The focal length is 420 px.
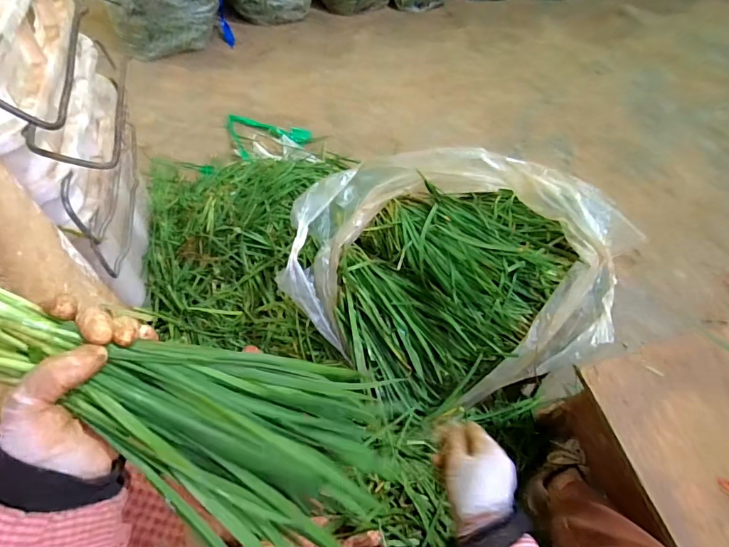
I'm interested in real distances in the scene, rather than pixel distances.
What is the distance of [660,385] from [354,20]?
4.906 feet

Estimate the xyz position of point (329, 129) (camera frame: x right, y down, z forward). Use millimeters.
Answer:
(-106, -438, 1276)

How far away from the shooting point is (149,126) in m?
1.195

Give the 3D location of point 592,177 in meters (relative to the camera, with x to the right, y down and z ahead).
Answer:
(0.666, -0.280, 1.225)

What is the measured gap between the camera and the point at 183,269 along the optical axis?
0.879 meters

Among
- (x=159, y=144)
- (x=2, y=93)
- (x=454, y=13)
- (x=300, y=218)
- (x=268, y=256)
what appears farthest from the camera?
(x=454, y=13)

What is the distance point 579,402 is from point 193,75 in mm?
1409

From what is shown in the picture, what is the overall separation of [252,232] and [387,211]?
0.286 m

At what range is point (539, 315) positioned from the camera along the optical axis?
0.725m

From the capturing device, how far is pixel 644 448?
0.543 m

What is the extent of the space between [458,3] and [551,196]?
125.9 cm

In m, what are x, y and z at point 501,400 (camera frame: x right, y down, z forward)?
(0.260, 0.240, 0.795)

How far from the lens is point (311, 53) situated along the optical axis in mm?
1431

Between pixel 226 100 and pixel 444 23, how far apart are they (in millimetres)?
871

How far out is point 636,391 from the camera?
1.877 ft

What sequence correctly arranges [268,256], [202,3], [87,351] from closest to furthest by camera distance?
[87,351]
[268,256]
[202,3]

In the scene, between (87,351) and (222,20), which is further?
(222,20)

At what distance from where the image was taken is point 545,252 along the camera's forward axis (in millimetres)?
755

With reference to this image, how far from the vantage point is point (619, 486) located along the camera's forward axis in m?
0.585

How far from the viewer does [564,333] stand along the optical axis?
72.7 centimetres

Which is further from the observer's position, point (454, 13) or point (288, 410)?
point (454, 13)

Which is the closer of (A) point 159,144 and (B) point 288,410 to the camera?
(B) point 288,410

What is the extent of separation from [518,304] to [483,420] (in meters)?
0.226
